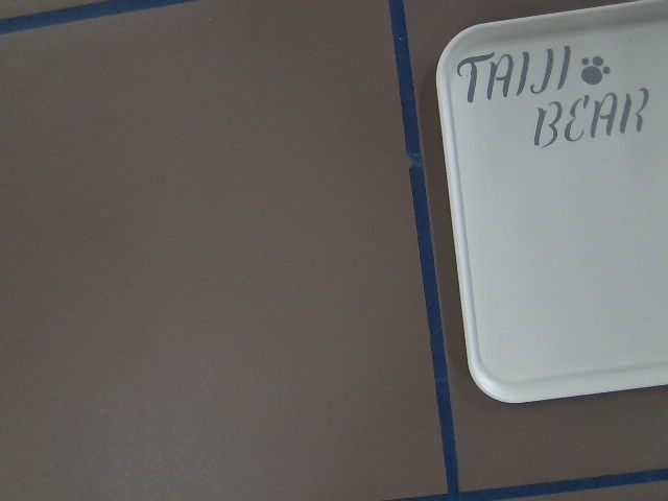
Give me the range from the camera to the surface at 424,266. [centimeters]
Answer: 35.7
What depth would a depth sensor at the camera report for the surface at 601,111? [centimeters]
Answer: 33.8
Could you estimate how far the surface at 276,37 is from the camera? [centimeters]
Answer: 34.1
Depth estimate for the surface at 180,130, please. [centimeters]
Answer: 35.2
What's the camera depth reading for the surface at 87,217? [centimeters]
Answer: 36.2
